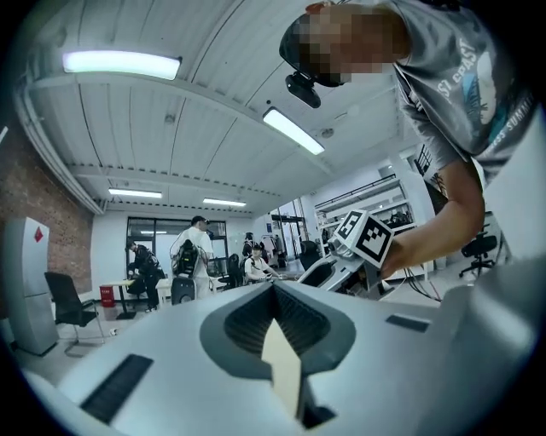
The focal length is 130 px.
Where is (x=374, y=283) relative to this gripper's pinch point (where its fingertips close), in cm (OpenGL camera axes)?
(14.8, -5.0, -4.3)

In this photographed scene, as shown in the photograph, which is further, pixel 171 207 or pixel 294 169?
pixel 171 207

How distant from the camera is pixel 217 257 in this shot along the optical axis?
458.1cm

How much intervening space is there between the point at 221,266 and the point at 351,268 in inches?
204.66

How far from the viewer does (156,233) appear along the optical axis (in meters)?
3.314

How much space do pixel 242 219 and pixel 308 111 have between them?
457.3 centimetres

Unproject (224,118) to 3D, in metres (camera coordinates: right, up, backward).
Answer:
(-0.683, 1.393, -1.490)

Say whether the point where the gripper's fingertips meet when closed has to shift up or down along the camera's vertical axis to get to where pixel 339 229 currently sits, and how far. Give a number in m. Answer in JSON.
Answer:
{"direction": "up", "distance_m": 0.030}

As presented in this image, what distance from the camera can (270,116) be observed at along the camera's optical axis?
1250mm

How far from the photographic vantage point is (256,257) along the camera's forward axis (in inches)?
96.67

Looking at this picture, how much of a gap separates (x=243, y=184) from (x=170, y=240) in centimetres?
312.9

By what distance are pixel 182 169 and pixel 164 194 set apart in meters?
1.366

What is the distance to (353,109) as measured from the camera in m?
1.253

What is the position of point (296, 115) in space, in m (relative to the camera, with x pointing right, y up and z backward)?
(0.352, 1.536, -1.620)

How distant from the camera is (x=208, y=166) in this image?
2.401m

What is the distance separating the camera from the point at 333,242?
214 millimetres

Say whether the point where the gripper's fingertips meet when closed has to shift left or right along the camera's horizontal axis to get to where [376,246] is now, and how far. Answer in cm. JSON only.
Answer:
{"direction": "right", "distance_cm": 14.1}

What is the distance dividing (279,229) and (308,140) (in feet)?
14.082

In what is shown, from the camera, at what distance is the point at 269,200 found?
4666 millimetres

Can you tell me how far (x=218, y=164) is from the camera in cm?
242.5

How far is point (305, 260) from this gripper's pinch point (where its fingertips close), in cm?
151.0

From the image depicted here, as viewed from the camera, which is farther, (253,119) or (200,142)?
(200,142)

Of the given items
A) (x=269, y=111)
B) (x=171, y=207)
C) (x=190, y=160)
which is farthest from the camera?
(x=171, y=207)

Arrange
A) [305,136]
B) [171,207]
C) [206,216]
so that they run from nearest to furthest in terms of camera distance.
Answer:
[305,136], [171,207], [206,216]

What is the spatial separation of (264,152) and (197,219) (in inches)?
67.56

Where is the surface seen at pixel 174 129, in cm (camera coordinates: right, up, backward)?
(-144.3, 129.1, -137.6)

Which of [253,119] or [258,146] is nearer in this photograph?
[253,119]
